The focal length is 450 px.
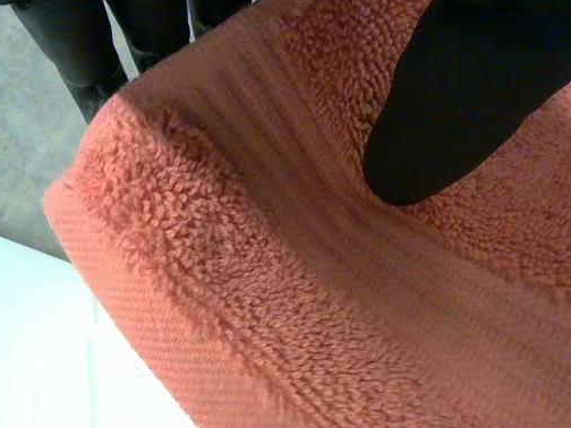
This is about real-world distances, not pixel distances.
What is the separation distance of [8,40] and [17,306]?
0.306 metres

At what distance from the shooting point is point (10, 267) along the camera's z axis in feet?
1.722

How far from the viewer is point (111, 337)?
457 millimetres

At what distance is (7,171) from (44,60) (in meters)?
0.149

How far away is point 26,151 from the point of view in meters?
0.561

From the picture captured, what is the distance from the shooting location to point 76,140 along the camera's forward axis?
0.579 m

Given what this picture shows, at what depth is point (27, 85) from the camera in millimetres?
535

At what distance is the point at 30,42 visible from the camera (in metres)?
0.519

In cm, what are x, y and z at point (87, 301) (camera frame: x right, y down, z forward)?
(-24.8, 11.0, 55.1)

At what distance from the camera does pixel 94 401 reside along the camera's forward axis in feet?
1.302

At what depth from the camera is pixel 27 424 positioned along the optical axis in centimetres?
33.9

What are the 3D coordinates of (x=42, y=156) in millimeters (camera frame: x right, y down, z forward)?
(-315, -74, 570)

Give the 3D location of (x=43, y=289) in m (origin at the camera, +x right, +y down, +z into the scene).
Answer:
(-0.288, 0.090, 0.523)

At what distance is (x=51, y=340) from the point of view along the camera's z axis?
447 mm
